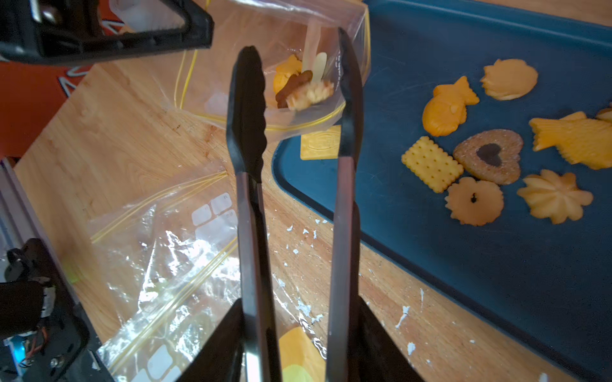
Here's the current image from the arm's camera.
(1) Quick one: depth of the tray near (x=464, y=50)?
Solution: 230 mm.
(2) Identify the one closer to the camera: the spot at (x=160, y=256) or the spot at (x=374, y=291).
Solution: The spot at (x=374, y=291).
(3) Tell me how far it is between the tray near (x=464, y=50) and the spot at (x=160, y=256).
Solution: 404 mm.
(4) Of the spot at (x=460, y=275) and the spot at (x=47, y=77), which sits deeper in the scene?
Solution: The spot at (x=47, y=77).
